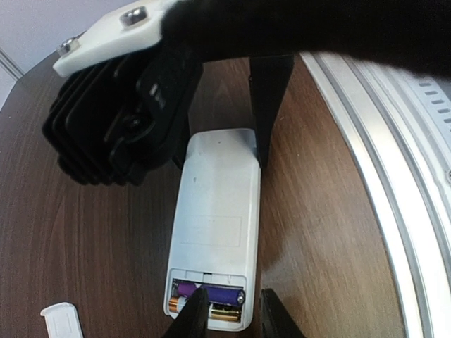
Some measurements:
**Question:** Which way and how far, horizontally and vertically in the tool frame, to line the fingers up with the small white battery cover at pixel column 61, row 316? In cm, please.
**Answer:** 15.2 centimetres left / 8.7 centimetres down

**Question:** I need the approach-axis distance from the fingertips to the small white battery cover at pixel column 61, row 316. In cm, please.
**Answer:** Approx. 1.8 centimetres

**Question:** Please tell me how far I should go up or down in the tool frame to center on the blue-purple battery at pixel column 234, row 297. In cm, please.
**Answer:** 2.4 centimetres down

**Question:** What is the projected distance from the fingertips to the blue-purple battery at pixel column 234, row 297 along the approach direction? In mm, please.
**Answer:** Approx. 18 millimetres

